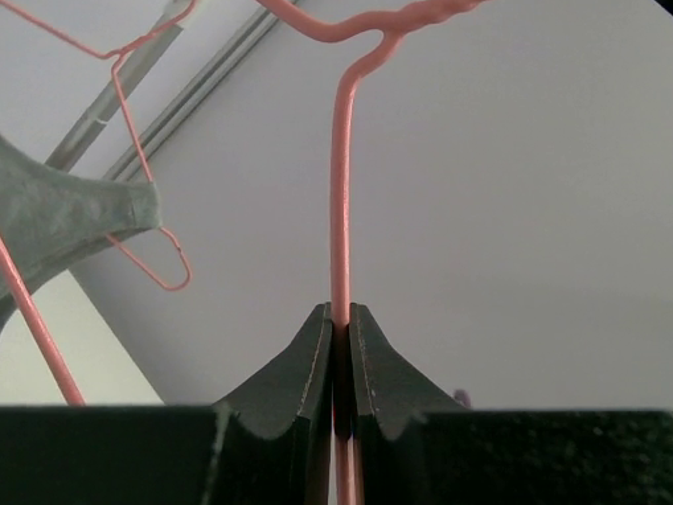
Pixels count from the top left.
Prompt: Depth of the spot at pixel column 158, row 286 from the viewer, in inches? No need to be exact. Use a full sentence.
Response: In camera coordinates, the spot at pixel column 158, row 286 has a depth of 36 inches.

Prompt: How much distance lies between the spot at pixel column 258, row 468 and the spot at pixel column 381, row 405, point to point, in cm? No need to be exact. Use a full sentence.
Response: The segment joining the spot at pixel column 258, row 468 and the spot at pixel column 381, row 405 has a length of 4 centimeters.

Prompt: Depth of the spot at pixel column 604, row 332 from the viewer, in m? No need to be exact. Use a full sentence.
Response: From the lens, the spot at pixel column 604, row 332 is about 0.70 meters away.

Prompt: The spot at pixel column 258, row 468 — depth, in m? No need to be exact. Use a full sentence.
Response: Measured from the camera, the spot at pixel column 258, row 468 is 0.04 meters away.

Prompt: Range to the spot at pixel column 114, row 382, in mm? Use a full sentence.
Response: The spot at pixel column 114, row 382 is at a depth of 779 millimeters.

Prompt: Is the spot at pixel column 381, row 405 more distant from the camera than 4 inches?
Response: no

